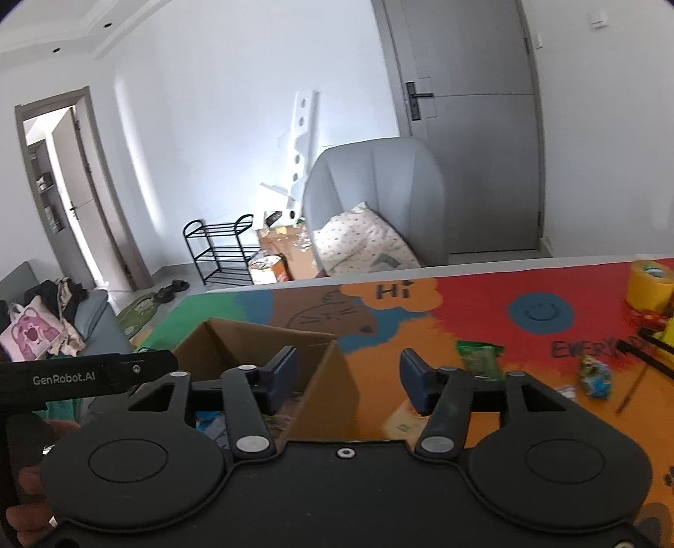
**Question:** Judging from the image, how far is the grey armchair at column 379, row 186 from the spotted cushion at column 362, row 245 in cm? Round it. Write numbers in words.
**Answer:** Twenty-two centimetres.

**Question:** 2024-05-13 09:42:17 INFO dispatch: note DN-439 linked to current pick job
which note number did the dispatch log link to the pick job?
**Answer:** DN-439

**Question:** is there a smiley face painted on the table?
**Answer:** yes, a blue one

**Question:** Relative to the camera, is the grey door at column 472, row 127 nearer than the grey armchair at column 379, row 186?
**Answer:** Nope.

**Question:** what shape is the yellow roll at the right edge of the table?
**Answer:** round, like a short cylinder

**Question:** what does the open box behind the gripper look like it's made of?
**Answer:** brown cardboard

